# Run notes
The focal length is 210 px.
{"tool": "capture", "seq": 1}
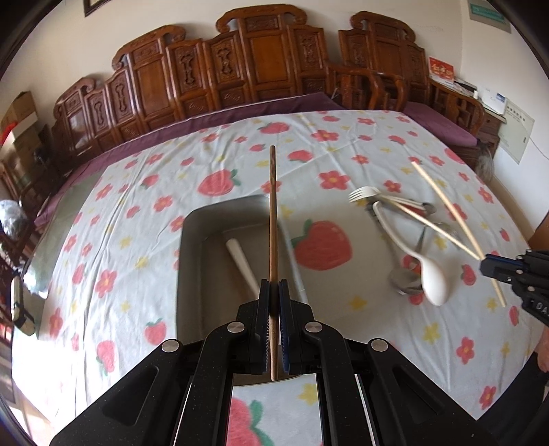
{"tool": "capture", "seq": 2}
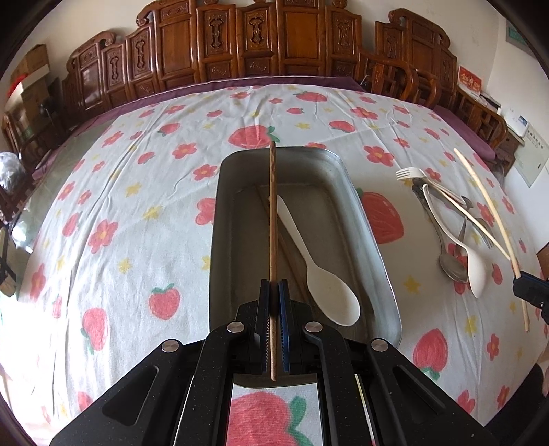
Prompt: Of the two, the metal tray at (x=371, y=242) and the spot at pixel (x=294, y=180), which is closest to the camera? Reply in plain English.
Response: When the metal tray at (x=371, y=242) and the spot at pixel (x=294, y=180) are compared by distance to the camera, the closer is the metal tray at (x=371, y=242).

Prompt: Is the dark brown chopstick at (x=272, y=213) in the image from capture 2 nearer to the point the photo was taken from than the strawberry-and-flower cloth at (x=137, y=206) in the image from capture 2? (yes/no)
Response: yes

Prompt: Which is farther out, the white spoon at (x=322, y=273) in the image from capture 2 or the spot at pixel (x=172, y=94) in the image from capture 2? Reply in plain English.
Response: From the camera's viewpoint, the farther of the white spoon at (x=322, y=273) in the image from capture 2 and the spot at pixel (x=172, y=94) in the image from capture 2 is the spot at pixel (x=172, y=94) in the image from capture 2.

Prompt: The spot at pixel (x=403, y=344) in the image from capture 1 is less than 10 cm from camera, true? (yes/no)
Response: no

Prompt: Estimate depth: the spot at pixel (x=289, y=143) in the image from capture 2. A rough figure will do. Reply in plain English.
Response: The depth of the spot at pixel (x=289, y=143) in the image from capture 2 is 31 cm.

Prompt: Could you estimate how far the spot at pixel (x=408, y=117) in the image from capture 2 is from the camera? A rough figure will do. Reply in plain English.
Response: Measured from the camera, the spot at pixel (x=408, y=117) in the image from capture 2 is 42 cm away.

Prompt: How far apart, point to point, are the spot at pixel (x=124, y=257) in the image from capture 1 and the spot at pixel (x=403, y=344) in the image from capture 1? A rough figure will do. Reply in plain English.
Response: The spot at pixel (x=124, y=257) in the image from capture 1 and the spot at pixel (x=403, y=344) in the image from capture 1 are 42 cm apart.

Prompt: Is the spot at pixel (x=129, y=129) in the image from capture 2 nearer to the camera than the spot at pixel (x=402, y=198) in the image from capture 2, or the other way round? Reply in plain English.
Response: Checking the spot at pixel (x=402, y=198) in the image from capture 2 against the spot at pixel (x=129, y=129) in the image from capture 2, the one with less depth is the spot at pixel (x=402, y=198) in the image from capture 2.

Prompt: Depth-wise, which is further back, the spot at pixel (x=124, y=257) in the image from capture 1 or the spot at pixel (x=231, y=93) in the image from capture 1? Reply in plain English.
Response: Seen from the camera, of the spot at pixel (x=124, y=257) in the image from capture 1 and the spot at pixel (x=231, y=93) in the image from capture 1 the further one is the spot at pixel (x=231, y=93) in the image from capture 1.

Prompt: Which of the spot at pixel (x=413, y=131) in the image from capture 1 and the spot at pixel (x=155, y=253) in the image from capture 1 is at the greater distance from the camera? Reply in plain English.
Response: Of the spot at pixel (x=413, y=131) in the image from capture 1 and the spot at pixel (x=155, y=253) in the image from capture 1, the one with the larger depth is the spot at pixel (x=413, y=131) in the image from capture 1.

